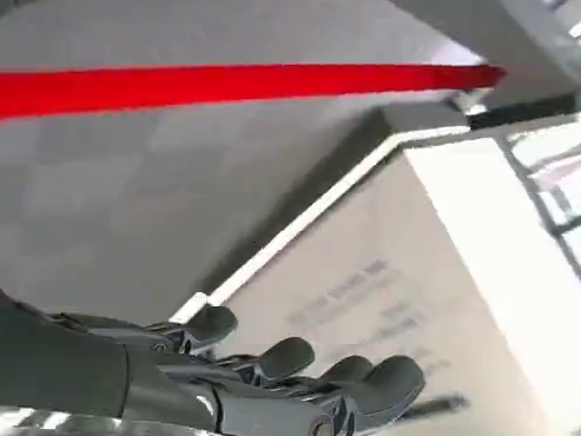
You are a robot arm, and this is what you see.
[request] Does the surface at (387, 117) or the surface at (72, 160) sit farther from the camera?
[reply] I think the surface at (387, 117).
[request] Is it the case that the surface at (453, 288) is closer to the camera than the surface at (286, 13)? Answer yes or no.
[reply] No.
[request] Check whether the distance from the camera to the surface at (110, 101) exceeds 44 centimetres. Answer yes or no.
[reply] Yes.
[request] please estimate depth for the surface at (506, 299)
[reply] Around 303 centimetres.
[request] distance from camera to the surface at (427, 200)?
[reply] I'd estimate 316 centimetres.
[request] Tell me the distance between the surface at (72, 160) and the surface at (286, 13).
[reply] Straight line: 112 centimetres.
